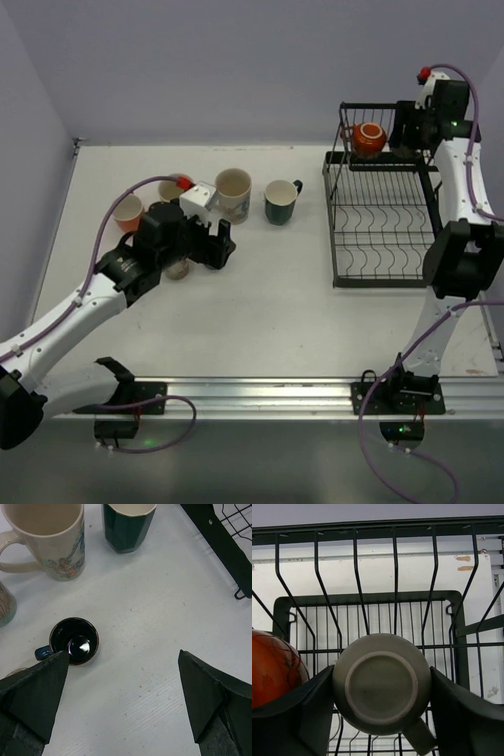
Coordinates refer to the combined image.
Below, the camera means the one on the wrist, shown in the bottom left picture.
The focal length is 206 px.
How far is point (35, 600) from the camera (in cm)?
34.5
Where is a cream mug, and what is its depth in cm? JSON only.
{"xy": [48, 538], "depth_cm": 23.0}
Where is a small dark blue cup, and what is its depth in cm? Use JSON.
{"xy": [74, 641], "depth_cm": 33.3}
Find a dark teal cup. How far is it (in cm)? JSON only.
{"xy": [129, 524], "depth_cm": 29.4}
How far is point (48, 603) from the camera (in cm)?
34.7
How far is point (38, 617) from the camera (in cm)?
34.0
